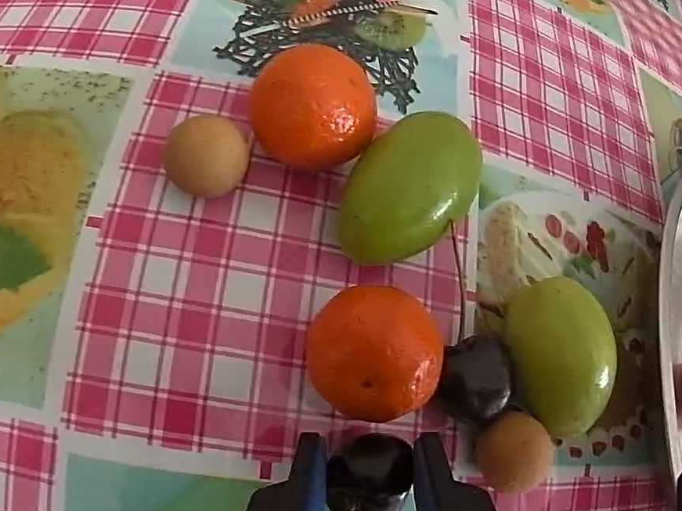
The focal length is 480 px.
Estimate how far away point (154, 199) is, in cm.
13.4
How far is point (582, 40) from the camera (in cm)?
22.3
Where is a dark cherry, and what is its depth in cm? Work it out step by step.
Pixel: (477, 379)
Opposite edges: (466, 422), (487, 335)
Size in the image = √((487 − 466)² + (422 − 335)²) = 89 px
Real size ≈ 2.7 cm
Distance = focal length × real size ÷ size in the image = 480 × 2.7 ÷ 89 = 14.6 cm
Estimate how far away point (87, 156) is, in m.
0.129
